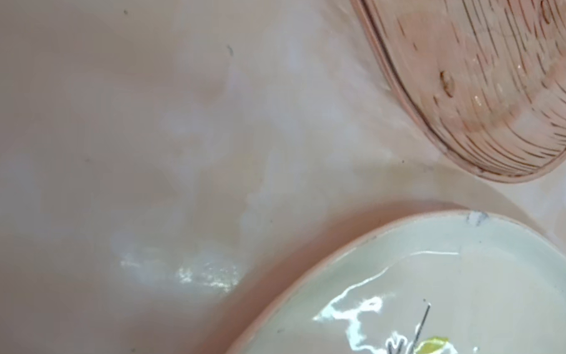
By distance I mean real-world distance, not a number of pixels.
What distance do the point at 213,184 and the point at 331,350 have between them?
0.056 m

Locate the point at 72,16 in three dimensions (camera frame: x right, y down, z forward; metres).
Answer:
(-0.047, -0.033, 0.102)

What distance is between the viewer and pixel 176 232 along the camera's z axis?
10.8cm

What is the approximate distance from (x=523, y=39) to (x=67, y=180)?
0.168 meters

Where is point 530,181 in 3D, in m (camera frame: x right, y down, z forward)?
(0.102, 0.002, 0.162)

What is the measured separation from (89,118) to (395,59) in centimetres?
9.1

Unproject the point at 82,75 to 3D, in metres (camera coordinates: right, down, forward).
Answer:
(-0.045, -0.021, 0.102)

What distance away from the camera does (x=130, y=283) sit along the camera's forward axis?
103 mm

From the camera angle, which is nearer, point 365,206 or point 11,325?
point 11,325

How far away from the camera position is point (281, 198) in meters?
0.119

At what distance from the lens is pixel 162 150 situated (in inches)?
4.23

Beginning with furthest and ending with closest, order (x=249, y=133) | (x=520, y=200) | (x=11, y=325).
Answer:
(x=520, y=200), (x=249, y=133), (x=11, y=325)

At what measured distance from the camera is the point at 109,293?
10.1cm

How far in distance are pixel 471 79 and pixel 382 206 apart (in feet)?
0.196

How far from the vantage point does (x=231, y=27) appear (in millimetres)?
116

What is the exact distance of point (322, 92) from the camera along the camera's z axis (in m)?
0.126

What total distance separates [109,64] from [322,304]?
0.079m

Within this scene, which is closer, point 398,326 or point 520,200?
point 398,326

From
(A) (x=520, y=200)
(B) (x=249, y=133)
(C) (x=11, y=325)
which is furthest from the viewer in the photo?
(A) (x=520, y=200)

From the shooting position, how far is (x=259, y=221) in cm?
11.6

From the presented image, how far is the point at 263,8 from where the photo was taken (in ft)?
0.394

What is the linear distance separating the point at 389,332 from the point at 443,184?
0.171 feet

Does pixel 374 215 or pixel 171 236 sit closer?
pixel 171 236
